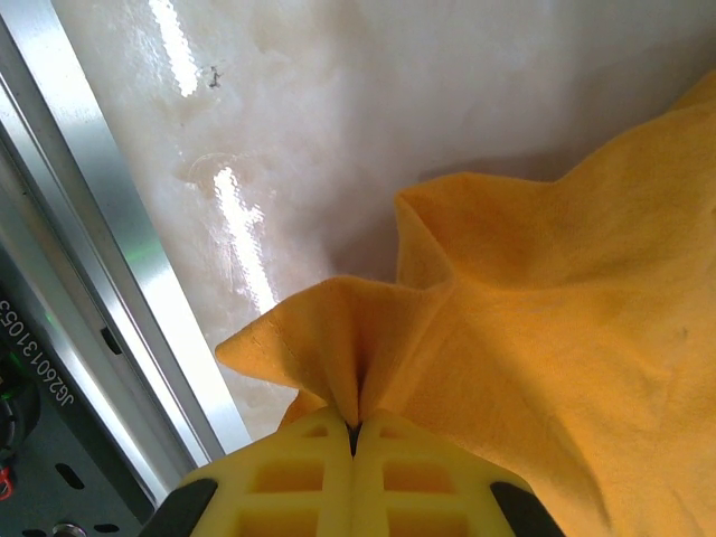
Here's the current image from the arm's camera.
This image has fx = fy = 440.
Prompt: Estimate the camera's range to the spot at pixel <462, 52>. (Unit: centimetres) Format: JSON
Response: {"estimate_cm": 9.7}

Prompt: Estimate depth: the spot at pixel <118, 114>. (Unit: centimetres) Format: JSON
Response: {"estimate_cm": 10.7}

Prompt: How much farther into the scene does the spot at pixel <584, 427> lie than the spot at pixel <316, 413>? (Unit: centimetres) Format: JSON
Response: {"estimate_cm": 5.8}

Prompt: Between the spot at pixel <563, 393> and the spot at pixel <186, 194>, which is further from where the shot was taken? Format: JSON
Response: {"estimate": "spot at pixel <563, 393>"}

